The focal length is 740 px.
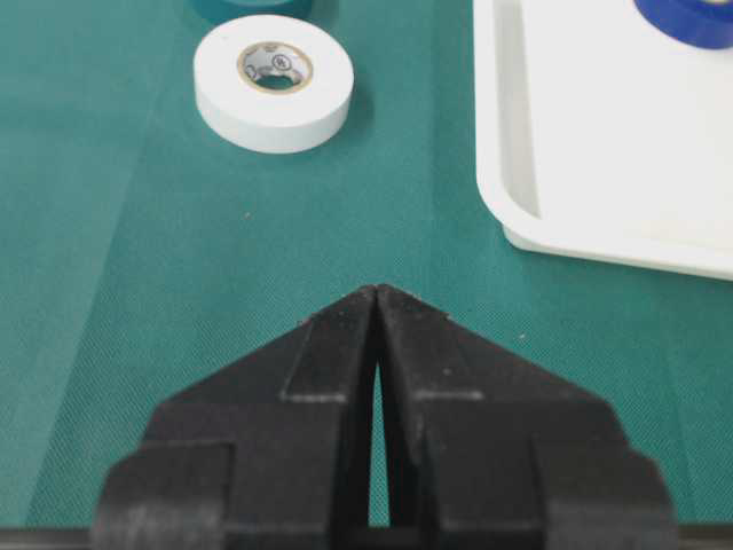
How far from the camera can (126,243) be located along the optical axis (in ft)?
0.936

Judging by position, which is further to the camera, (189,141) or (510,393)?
(189,141)

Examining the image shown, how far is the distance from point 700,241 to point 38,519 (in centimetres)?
27.8

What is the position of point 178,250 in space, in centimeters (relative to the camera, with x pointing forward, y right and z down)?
(28.6, -7.1, -1.4)

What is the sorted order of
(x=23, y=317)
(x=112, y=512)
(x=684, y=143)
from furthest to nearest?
(x=684, y=143), (x=23, y=317), (x=112, y=512)

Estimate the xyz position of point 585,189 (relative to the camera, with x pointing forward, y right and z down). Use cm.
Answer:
(32.9, 9.9, -4.2)

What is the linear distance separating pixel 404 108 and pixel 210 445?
0.279m

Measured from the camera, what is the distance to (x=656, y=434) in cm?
27.0

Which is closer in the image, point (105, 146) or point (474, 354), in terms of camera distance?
point (474, 354)

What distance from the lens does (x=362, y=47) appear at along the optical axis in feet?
1.178

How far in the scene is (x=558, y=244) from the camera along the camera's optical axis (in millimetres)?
271

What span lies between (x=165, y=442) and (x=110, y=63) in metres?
0.291

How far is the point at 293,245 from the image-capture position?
11.58 inches

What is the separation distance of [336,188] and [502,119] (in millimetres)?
75

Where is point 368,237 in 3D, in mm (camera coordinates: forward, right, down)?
(301, 3, -19)

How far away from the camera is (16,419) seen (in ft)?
0.802

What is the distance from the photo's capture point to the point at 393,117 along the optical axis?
337mm

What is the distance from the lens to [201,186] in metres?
0.304

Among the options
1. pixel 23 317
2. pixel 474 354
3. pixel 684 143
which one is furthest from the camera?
pixel 684 143

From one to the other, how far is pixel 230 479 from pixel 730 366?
0.862ft

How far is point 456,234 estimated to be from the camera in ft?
1.006

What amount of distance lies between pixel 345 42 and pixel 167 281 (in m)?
0.155

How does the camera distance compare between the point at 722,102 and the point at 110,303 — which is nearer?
the point at 110,303
